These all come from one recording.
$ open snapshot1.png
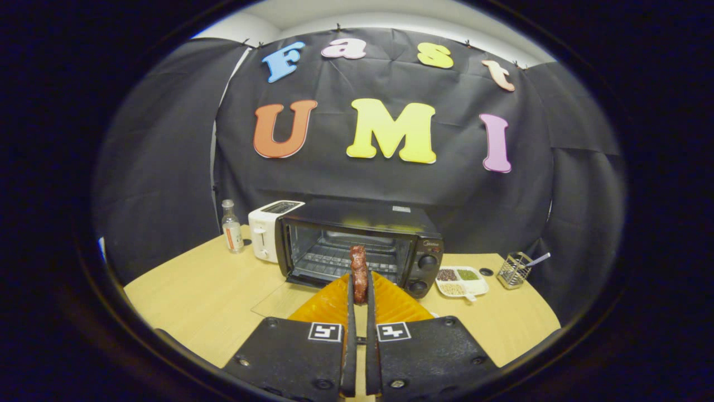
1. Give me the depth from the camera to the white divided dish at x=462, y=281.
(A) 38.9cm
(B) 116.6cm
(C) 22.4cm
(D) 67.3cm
A
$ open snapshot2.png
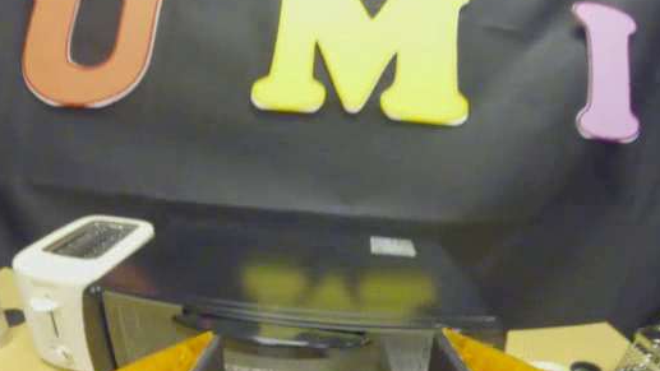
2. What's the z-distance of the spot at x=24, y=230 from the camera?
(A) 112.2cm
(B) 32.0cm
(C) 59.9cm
C
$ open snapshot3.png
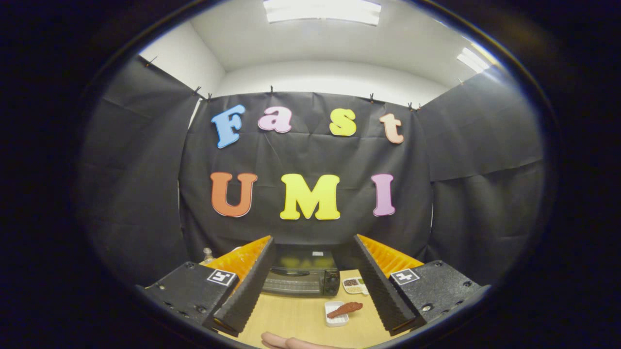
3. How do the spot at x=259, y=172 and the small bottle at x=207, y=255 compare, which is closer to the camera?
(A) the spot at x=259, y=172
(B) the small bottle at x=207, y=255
B
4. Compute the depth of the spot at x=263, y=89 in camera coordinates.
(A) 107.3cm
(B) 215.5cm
A
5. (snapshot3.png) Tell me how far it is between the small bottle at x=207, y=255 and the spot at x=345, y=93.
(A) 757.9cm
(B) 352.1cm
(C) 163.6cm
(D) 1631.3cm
C
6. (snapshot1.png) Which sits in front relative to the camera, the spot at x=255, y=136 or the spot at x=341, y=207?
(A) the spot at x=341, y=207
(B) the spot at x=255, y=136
A
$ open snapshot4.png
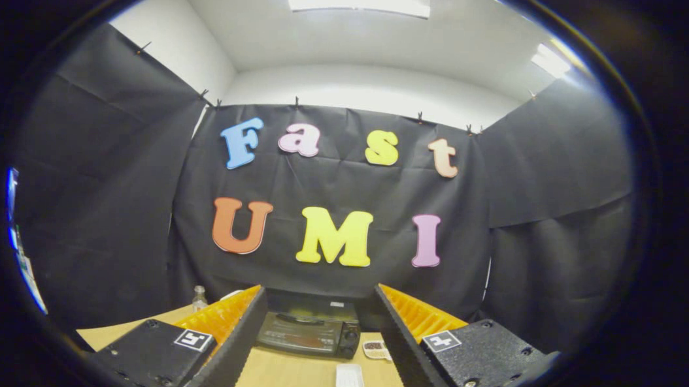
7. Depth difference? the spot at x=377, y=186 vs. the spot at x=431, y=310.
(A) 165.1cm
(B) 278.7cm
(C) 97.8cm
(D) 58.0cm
C
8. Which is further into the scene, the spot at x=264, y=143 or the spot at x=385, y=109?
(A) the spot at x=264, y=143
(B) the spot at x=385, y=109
B
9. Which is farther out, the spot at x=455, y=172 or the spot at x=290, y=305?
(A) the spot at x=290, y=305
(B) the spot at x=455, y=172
B
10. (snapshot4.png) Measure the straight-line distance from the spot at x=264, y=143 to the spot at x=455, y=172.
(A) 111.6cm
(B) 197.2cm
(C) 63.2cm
A
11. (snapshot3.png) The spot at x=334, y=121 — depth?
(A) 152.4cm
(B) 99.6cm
B
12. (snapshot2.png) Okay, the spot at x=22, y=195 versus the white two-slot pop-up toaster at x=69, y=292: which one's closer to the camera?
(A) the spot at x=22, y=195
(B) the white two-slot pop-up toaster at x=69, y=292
B
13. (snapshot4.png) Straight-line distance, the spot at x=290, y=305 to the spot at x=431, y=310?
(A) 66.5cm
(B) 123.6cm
A
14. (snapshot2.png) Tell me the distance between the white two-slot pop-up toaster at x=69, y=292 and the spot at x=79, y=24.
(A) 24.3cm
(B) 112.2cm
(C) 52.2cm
C
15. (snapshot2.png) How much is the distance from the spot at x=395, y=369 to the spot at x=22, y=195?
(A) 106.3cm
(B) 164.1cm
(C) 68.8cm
C
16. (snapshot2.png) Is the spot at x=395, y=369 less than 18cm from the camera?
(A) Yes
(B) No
B
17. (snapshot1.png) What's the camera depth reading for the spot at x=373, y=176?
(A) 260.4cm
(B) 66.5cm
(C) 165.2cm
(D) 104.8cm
B
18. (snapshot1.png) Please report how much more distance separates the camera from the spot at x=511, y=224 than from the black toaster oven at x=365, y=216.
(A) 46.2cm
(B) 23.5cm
B
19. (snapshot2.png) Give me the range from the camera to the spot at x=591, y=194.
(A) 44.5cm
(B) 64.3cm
B
